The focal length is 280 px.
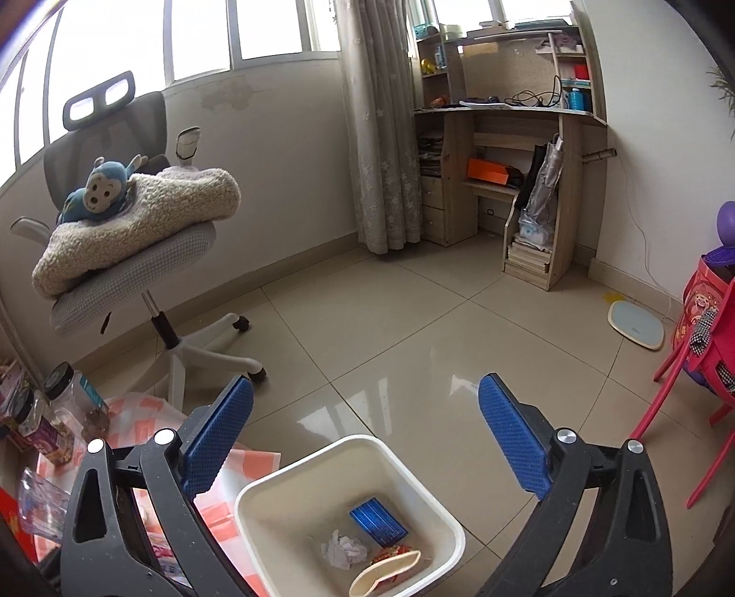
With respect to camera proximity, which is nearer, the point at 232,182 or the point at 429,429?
the point at 232,182

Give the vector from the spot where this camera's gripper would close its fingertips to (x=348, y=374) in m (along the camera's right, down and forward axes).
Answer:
(-0.057, 0.179, 0.677)

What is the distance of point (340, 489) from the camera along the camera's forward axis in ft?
1.23

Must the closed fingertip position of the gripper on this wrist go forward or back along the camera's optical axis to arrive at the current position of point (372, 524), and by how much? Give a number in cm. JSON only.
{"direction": "forward", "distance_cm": 23.0}

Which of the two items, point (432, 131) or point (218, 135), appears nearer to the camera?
point (218, 135)

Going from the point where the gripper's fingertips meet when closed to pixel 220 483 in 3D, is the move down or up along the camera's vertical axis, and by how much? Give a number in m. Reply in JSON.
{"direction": "down", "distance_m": 0.219}

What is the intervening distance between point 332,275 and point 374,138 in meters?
0.66

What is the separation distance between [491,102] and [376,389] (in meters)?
1.14

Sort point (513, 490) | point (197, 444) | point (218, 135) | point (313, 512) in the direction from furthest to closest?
1. point (218, 135)
2. point (513, 490)
3. point (313, 512)
4. point (197, 444)

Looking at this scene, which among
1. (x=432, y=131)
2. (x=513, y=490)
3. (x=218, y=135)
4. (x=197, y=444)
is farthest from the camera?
(x=432, y=131)

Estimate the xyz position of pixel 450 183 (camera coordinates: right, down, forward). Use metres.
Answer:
(0.408, -0.577, 1.273)

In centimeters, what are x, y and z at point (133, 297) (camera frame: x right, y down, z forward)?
(-47.4, -0.6, 42.9)

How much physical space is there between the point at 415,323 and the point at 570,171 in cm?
82.6

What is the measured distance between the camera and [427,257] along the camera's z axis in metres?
1.35

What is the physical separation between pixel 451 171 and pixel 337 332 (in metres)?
0.95

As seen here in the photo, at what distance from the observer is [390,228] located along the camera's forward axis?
130.9cm

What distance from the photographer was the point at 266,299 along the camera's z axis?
1.22 metres

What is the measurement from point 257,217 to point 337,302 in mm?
565

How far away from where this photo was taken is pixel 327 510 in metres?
0.39

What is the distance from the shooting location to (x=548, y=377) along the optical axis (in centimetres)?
66.6

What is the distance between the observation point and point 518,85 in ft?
3.08

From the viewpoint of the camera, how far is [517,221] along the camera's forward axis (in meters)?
1.03

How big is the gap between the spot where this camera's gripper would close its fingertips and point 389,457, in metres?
0.25

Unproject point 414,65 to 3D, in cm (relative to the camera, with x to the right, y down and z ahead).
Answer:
(26.6, -134.2, 118.7)

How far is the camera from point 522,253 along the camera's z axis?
40.86 inches

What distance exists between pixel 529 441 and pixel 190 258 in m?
0.62
